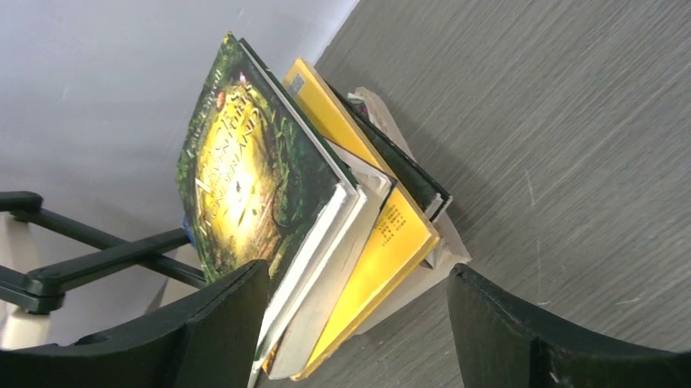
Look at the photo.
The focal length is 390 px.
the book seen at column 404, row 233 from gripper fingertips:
0.078 metres
